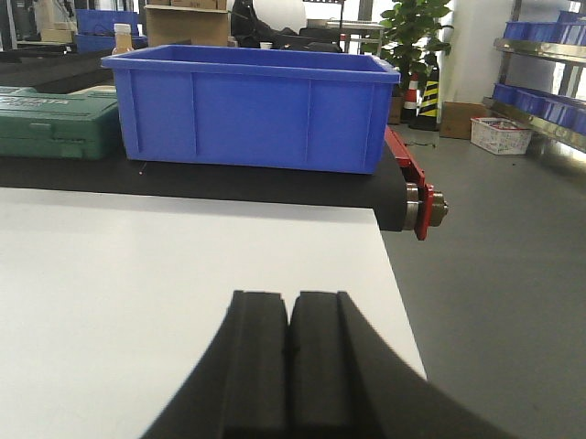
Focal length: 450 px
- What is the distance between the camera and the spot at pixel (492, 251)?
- around 229.4 centimetres
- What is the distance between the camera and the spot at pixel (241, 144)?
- around 77.7 centimetres
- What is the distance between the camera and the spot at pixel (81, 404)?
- around 36.1 centimetres
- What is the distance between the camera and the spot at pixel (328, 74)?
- around 70.9 centimetres
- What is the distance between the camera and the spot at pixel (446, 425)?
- around 6.8 centimetres
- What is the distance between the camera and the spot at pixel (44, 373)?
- around 38.9 centimetres
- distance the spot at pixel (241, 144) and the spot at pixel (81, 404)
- around 49.8 centimetres
